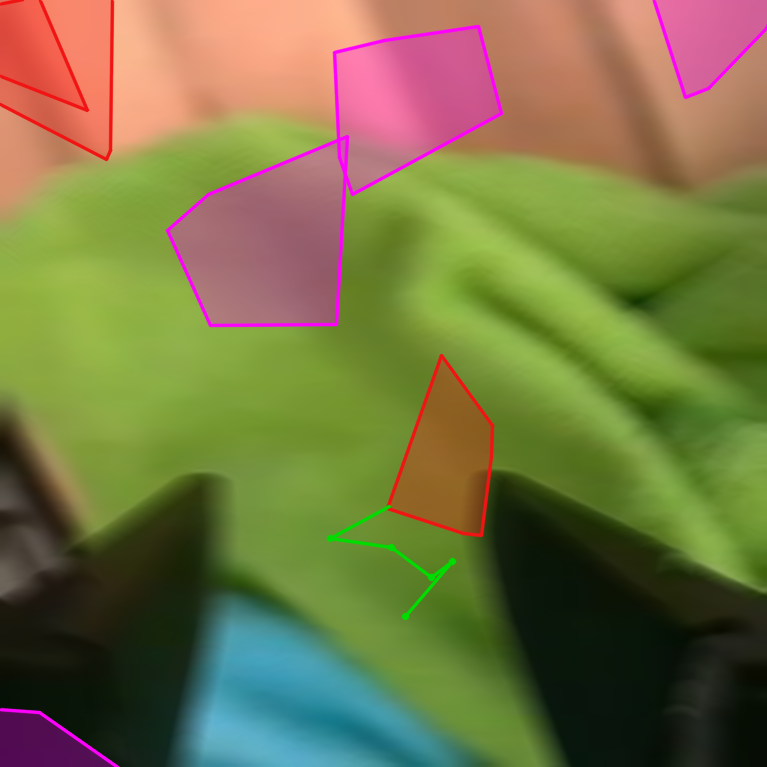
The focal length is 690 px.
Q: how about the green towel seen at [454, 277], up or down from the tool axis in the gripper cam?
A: up
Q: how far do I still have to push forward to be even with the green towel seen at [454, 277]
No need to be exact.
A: about 4 cm
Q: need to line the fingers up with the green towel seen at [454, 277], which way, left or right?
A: right
